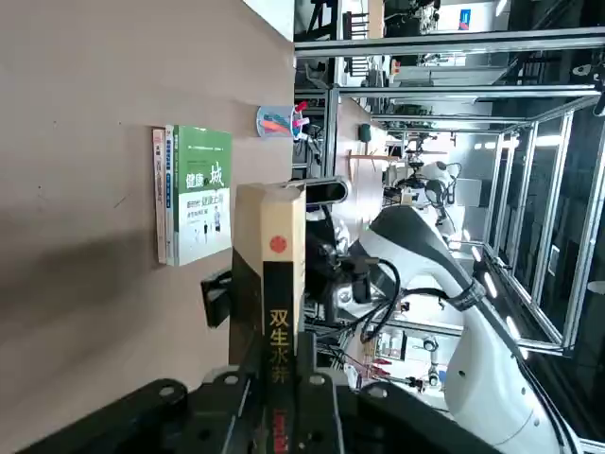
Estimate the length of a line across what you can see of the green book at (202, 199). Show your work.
True span ~ 23.7 cm
Edge pixels: (202, 128), (202, 257)
Span in the image = 257 - 128 = 129 px
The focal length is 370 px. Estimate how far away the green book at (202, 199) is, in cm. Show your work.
Distance = focal length * true span / span in the image = 370 * 23.7 / 129 = 68.0 cm
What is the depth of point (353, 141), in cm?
228.9
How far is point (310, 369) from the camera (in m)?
0.118
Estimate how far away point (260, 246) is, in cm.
12.3
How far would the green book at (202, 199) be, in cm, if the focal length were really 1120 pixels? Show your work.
Distance = focal length * true span / span in the image = 1120 * 23.7 / 129 = 205.8 cm
